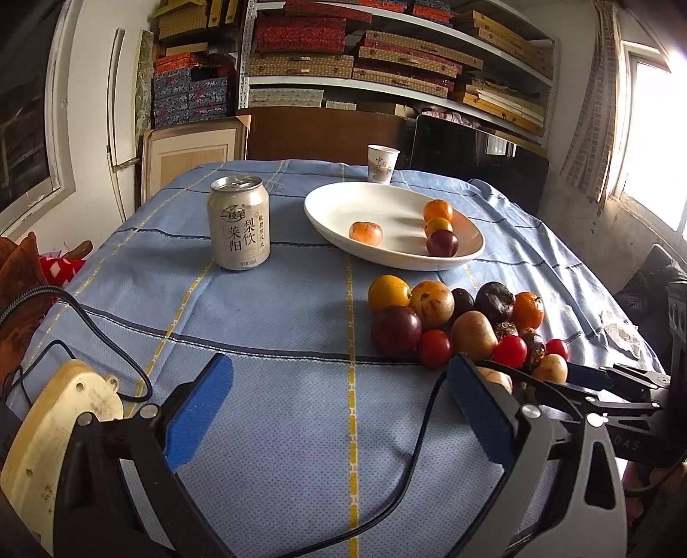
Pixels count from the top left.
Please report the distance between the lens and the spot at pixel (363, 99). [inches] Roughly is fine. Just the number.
48
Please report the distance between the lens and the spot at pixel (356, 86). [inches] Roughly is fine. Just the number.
43
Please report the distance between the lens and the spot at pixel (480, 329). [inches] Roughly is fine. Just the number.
7
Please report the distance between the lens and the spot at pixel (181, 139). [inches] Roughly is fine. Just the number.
42
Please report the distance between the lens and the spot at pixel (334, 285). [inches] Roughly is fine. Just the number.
11
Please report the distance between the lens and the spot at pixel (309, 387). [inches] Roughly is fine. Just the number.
7
